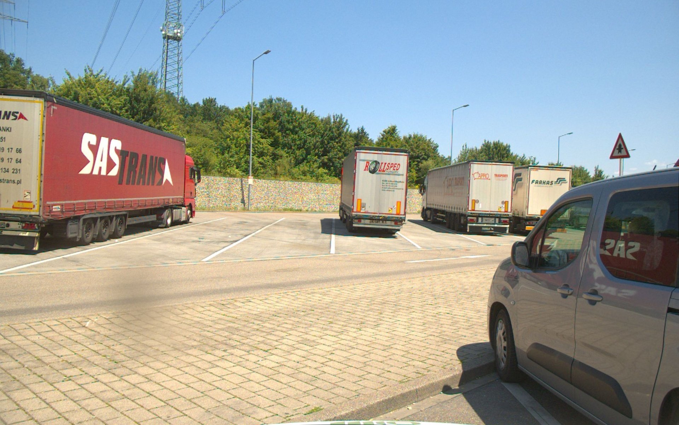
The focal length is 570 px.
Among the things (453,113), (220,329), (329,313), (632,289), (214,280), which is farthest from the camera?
(453,113)

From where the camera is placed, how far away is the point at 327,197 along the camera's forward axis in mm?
55500

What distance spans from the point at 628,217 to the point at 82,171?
1645 centimetres

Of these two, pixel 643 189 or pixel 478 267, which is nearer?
pixel 643 189

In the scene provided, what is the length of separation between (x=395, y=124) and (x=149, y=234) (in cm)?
5053

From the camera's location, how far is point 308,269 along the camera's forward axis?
13806 mm

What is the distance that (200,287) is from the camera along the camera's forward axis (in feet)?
33.9

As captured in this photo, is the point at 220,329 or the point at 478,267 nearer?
the point at 220,329

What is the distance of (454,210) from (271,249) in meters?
18.7

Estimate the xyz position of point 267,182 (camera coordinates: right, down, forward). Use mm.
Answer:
(-6811, -2212, 50388)

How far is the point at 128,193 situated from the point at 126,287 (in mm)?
11227

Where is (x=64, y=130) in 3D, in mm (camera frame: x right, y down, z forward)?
(-7666, -2029, 15603)

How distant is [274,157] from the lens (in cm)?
5556

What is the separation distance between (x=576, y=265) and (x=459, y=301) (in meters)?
4.85

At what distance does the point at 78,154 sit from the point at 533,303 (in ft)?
50.1

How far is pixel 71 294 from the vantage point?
9302 mm

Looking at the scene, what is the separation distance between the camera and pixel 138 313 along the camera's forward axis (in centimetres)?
691

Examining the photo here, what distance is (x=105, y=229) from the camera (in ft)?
62.4

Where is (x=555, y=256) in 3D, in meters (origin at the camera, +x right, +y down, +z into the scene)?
(1.71, 0.36, 4.65)

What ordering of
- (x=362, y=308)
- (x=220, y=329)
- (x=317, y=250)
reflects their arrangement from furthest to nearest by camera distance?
(x=317, y=250)
(x=362, y=308)
(x=220, y=329)

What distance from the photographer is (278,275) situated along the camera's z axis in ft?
40.8

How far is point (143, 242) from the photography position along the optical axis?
19.7 m

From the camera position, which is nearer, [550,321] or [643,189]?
[643,189]
